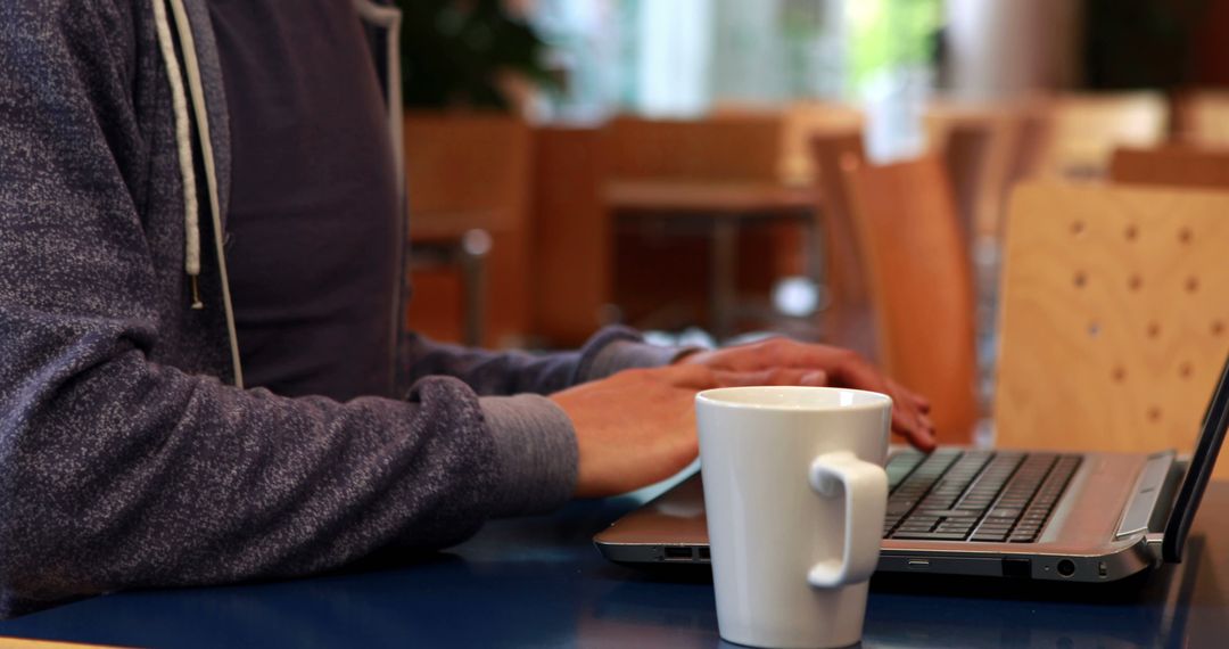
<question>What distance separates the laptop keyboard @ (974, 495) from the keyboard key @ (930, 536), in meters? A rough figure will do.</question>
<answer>0.12 meters</answer>
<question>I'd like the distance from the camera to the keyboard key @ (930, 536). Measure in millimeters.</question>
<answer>1175 millimeters</answer>
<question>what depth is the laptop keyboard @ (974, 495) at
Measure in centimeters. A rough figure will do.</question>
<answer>129 centimeters</answer>
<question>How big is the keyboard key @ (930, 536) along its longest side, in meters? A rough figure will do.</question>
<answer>0.04 meters</answer>
